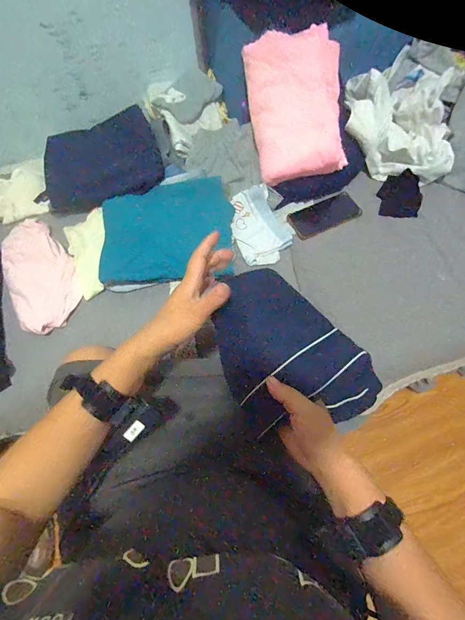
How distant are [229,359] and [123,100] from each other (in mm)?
884

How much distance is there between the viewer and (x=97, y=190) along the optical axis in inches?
28.06

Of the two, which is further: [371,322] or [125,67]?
[125,67]

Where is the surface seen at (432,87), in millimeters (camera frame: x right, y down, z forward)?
(481, -535, 749)

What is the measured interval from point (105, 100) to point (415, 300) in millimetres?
953

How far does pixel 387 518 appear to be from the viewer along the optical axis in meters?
0.302

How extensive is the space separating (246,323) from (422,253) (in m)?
0.473

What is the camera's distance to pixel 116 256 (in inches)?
24.20

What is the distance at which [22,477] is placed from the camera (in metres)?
0.304

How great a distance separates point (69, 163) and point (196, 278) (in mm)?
571

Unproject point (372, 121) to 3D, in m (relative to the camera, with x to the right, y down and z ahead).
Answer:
(0.308, -0.414, 0.684)

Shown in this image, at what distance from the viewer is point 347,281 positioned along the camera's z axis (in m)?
0.645

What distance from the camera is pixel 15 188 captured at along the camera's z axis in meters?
0.765

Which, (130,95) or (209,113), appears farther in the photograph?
(130,95)

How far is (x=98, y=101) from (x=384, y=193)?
805mm

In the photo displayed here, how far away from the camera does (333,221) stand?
698mm

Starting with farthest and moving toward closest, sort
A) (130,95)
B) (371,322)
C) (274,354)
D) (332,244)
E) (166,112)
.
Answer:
(130,95) → (166,112) → (332,244) → (371,322) → (274,354)

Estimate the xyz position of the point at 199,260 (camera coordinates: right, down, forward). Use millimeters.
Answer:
(-41, -62, 386)

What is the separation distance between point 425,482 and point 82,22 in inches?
57.51

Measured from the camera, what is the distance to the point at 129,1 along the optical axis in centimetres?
74.1

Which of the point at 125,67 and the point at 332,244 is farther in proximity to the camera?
the point at 125,67

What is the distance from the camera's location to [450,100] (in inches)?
28.31

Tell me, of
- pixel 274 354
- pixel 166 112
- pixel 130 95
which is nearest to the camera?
pixel 274 354
